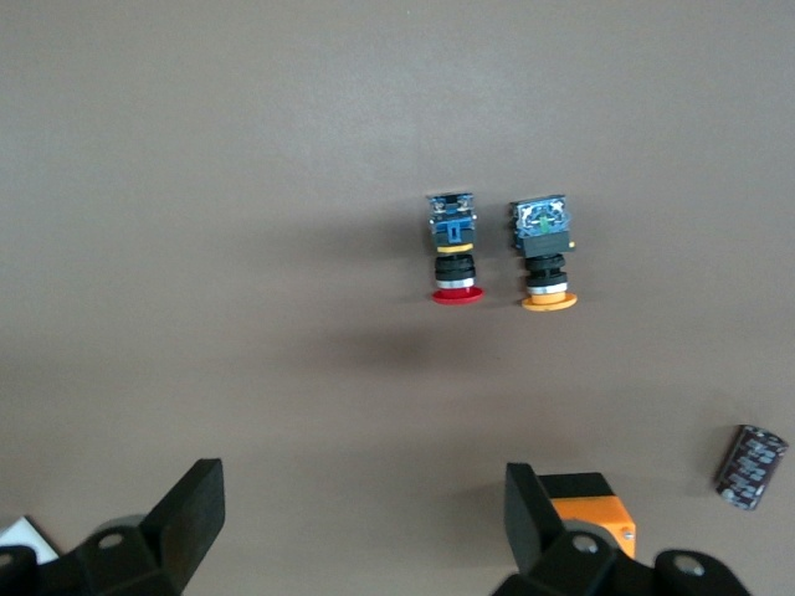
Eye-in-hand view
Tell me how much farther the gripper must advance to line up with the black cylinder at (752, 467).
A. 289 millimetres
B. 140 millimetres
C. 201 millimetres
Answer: C
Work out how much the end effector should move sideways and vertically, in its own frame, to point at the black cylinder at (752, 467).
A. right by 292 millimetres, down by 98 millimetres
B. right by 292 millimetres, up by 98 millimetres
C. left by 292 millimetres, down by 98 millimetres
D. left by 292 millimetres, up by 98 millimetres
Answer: A
